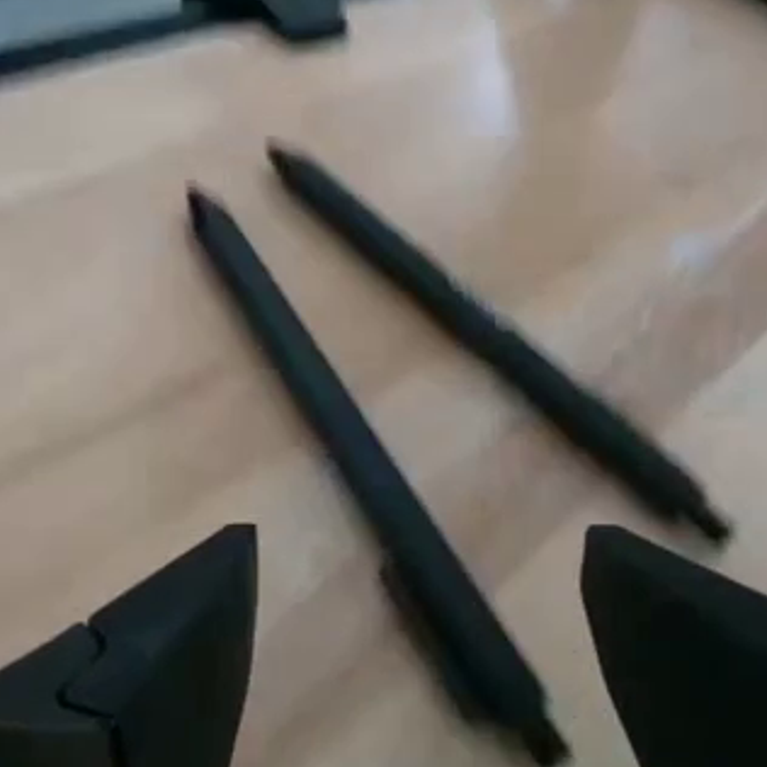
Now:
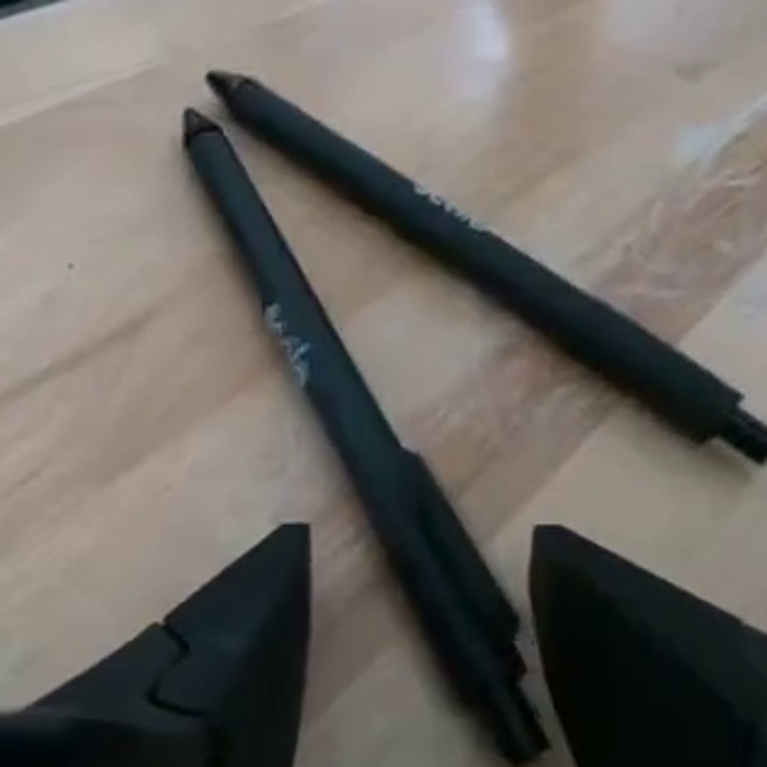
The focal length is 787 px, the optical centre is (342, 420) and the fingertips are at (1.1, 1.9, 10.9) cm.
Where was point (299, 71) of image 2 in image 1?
[343, 148]
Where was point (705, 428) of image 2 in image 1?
[674, 510]
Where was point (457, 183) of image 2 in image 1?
[484, 272]
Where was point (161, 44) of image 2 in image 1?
[218, 108]
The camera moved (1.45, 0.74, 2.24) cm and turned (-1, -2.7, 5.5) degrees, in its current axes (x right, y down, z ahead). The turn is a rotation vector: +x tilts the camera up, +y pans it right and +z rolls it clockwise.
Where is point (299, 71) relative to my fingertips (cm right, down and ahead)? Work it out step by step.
Same point in image 1: (343, 148)
Lens distortion: small
With the camera's turn undone = (343, 148) rotated by (1, 2.7, -5.5) degrees = (353, 132)
Parallax in y = 132 - 71 = 61 px
Pixels from centre = 132 - 420 = -288 px
Depth = (focal length × move down - pixels from centre × move ahead) / parallax = (787 × 0.74 - (-288) × 2.24) / 61 = (582.38 - (-645.12)) / 61 = 1227.5 / 61 = 20.1 cm
Right of the camera = (x - centre x) × depth / focal length = (299 - 342) × 20.1 / 787 = -1.1 cm
Down from the camera = (y - centre y) × depth / focal length = (71 - 420) × 20.1 / 787 = -8.9 cm
From the fingertips = (right, down, depth) - fingertips = (-1.1, -8.9, 20.1) - (1.1, 1.9, 10.9) = (-2.2, -10.8, 9.2) cm
Is that point where the fingertips would close? no
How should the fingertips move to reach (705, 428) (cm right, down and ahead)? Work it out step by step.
Same point in image 1: (674, 510)
Lens distortion: small
With the camera's turn undone = (674, 510) rotated by (1, 2.7, -5.5) degrees = (725, 463)
Parallax in y = 463 - 428 = 35 px
Pixels from centre = 463 - 420 = 43 px
Depth = (focal length × move down - pixels from centre × move ahead) / parallax = (787 × 0.74 - 43 × 2.24) / 35 = (582.38 - 96.32) / 35 = 486.06 / 35 = 13.9 cm
Right of the camera = (x - centre x) × depth / focal length = (705 - 342) × 13.9 / 787 = 6.4 cm
Down from the camera = (y - centre y) × depth / focal length = (428 - 420) × 13.9 / 787 = 0.1 cm
From the fingertips = (right, down, depth) - fingertips = (6.4, 0.1, 13.9) - (1.1, 1.9, 10.9) = (5.3, -1.8, 3.0) cm
Is that point where the fingertips would close? no
